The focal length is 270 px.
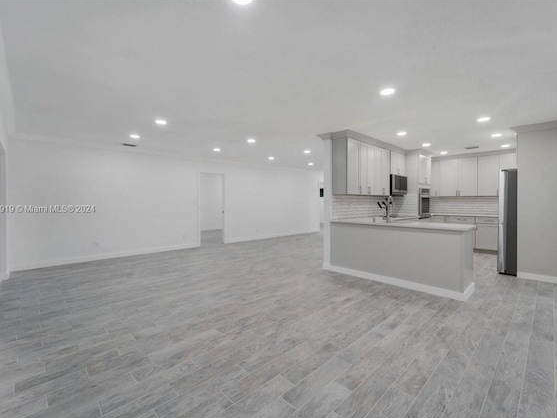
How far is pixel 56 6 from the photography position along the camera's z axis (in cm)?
186

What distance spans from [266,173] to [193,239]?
3534 millimetres

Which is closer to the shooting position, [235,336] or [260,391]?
[260,391]

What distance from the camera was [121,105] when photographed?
12.4 feet

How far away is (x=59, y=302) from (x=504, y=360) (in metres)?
5.05

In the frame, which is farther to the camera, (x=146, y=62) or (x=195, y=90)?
(x=195, y=90)

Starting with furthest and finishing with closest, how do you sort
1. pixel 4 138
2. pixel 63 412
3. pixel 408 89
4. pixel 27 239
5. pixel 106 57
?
pixel 27 239 → pixel 4 138 → pixel 408 89 → pixel 106 57 → pixel 63 412

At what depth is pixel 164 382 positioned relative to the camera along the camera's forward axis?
2.06 metres

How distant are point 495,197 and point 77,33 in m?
8.65

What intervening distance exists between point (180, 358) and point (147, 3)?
2672 mm

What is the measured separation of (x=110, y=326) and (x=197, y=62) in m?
2.87

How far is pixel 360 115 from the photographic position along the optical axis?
3.99 m

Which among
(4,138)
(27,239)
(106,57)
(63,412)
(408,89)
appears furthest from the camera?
(27,239)

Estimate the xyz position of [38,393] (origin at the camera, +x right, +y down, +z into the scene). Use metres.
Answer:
(-1.68, 1.29, 1.98)

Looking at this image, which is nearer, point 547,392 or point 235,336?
point 547,392

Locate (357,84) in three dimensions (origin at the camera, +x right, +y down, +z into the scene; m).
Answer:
(0.86, -1.35, 2.94)

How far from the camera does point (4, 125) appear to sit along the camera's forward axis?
14.7 feet

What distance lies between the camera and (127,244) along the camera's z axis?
270 inches

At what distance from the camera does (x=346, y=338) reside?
2.63 metres

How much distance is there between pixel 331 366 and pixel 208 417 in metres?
0.99

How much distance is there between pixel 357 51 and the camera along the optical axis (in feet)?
7.50

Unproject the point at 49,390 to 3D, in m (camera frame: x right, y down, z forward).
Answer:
(-1.63, 1.29, 2.01)

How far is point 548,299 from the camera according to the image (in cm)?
357
